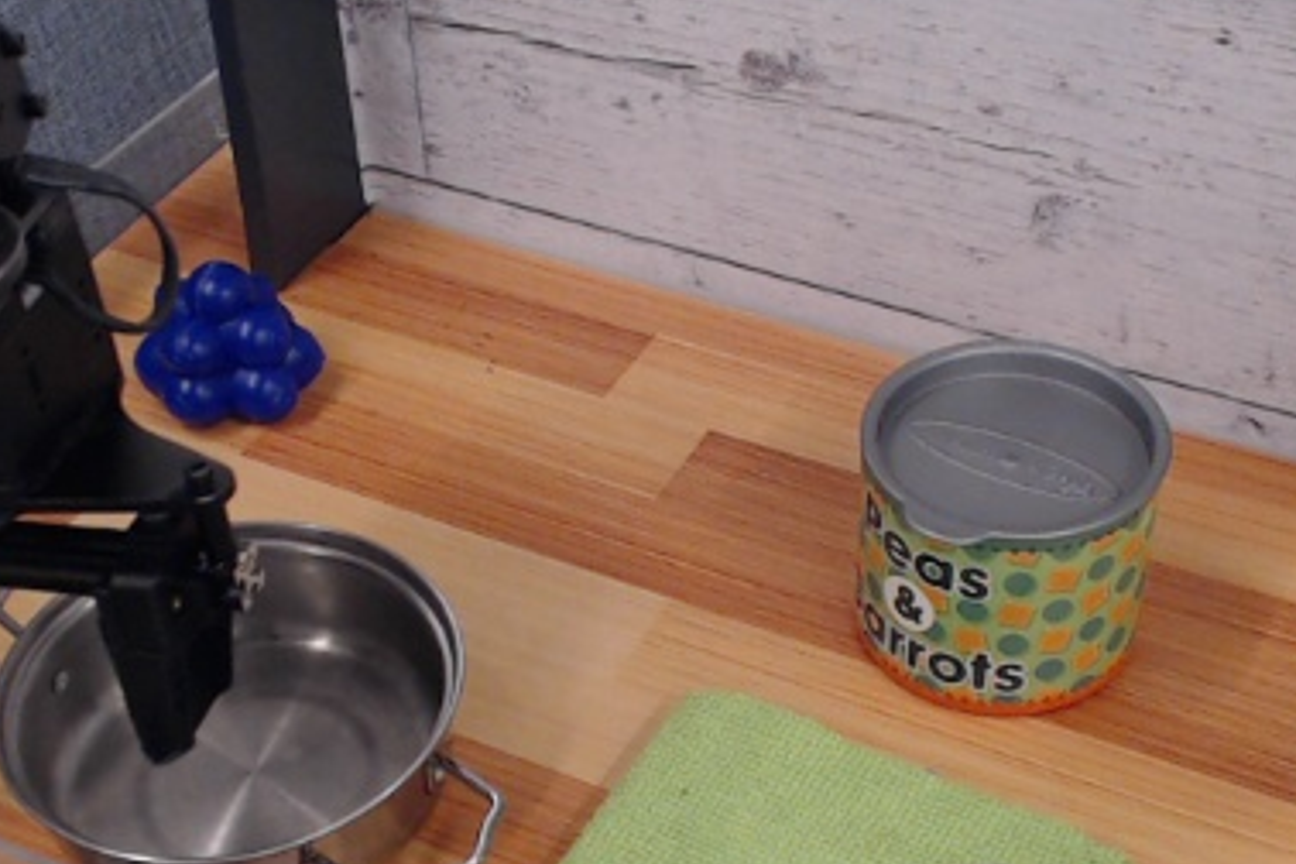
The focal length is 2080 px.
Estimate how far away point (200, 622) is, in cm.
41.5
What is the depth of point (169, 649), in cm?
40.6
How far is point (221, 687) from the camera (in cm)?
44.2
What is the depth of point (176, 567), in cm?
40.3
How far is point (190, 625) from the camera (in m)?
0.41
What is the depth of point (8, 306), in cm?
38.3
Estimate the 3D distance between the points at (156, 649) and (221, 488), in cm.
3.7
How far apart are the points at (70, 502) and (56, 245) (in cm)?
5.0
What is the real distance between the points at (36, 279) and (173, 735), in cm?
9.4
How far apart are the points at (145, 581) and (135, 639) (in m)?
0.01
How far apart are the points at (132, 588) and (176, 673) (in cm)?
2.2
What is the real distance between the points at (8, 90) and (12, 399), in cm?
5.5
